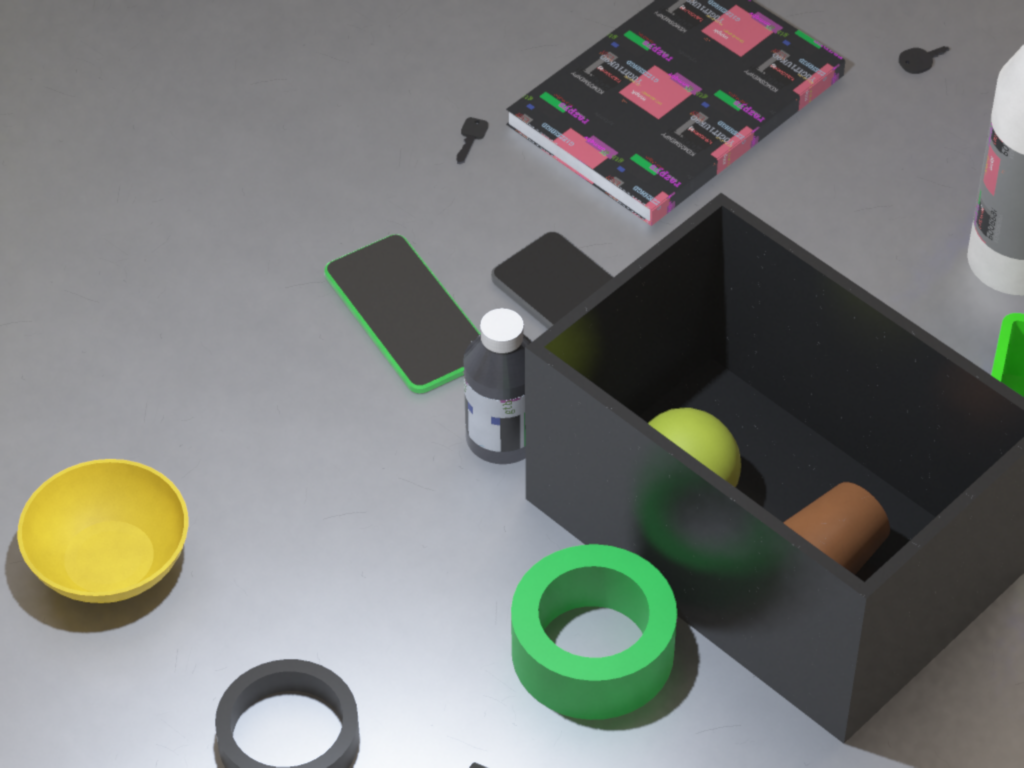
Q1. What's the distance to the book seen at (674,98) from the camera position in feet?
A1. 7.7 feet

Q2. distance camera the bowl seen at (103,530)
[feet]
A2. 6.8 feet

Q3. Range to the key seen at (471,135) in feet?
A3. 7.7 feet

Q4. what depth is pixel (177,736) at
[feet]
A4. 6.5 feet

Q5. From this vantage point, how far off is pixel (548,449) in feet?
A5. 6.7 feet

